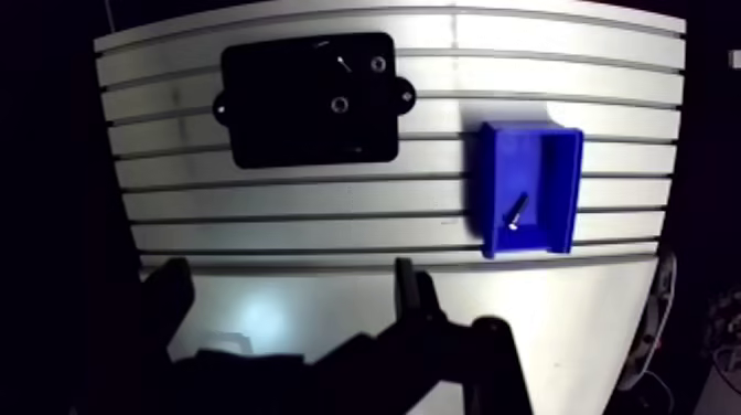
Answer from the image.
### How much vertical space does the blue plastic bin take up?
0.073 metres

